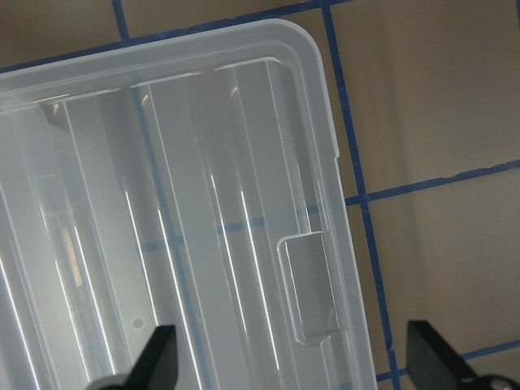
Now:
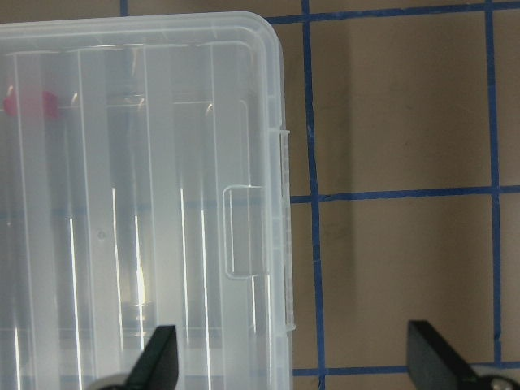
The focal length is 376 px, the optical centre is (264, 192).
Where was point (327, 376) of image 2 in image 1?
out of view
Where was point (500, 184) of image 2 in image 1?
[367, 192]
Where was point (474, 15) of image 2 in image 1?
[310, 14]
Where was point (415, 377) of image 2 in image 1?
on the gripper
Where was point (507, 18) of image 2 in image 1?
[346, 12]
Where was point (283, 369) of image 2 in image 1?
out of view
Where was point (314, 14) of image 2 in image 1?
[135, 38]
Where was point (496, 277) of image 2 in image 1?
[379, 286]
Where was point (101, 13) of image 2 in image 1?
out of view
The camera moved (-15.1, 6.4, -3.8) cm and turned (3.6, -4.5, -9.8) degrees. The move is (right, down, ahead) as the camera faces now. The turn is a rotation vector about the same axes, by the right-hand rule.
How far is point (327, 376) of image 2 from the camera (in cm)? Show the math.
Same point in image 1: out of view, so can't triangulate
Depth ~ 51.2 cm
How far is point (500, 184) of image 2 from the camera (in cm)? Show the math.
Same point in image 1: (367, 192)
Lens distortion: small
Without the rotation = (367, 192) rotated by (-3.6, 4.5, 9.8) degrees = (396, 236)
Disparity in x = 396 - 500 = -104 px
Pixels from centre = 396 - 264 = 132 px
Depth = (focal length * move right - pixels from centre * move ahead) / disparity = (376 * (-15.1) - 132 * (-3.8)) / (-104) = (-5677.6 - (-501.6)) / (-104) = -5176 / (-104) = 49.8 cm
